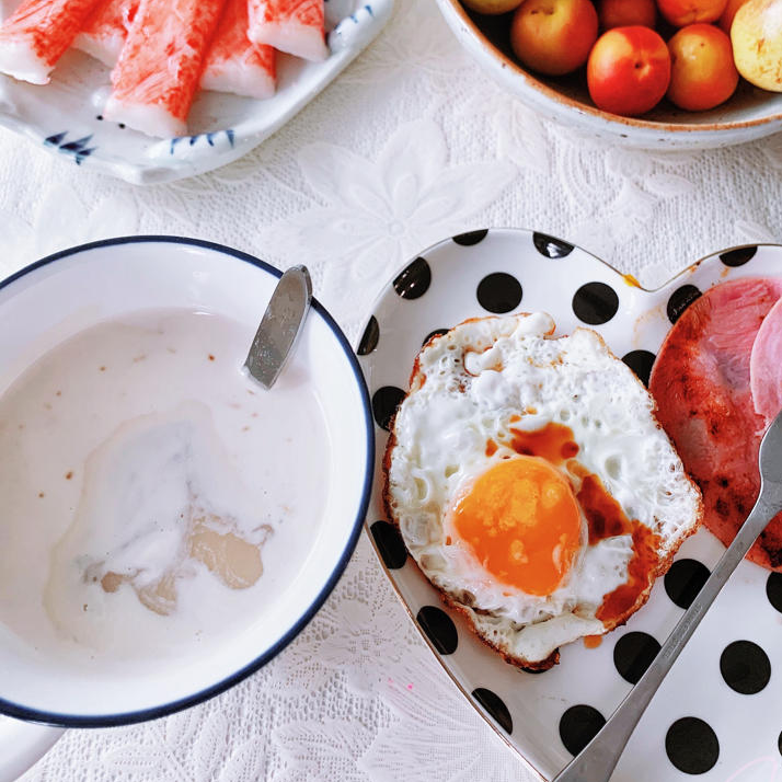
Input: Which of the imitation crab stick located at (171,37) and the fried egg located at (535,483) is the camera farther from? Answer in a sentence.
Output: The imitation crab stick is the farther one.
Input: How broad is the egg yolk located at (520,524)? Tell me briefly.
Output: Just about 4.1 centimetres.
Input: Tell me how wide the fried egg located at (535,483) is. Tell me briefly.
Output: 8.6 centimetres wide.
